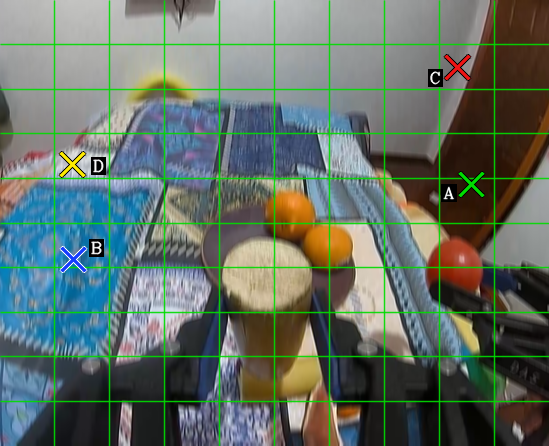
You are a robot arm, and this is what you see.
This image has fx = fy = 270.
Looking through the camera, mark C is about 58.0 inches away.
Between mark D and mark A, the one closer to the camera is mark D.
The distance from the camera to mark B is 9.9 inches.
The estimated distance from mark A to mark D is 88.1 inches.
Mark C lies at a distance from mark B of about 93.5 inches.
